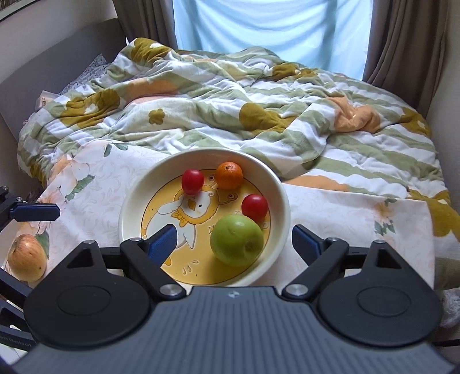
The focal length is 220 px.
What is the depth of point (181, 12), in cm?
113.7
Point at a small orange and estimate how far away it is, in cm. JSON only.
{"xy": [229, 173], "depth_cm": 26.1}
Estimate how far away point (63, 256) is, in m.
0.219
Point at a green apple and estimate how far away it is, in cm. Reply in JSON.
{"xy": [237, 238], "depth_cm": 18.7}
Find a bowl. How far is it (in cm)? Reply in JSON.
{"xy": [152, 204], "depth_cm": 26.6}
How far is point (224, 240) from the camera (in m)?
0.190
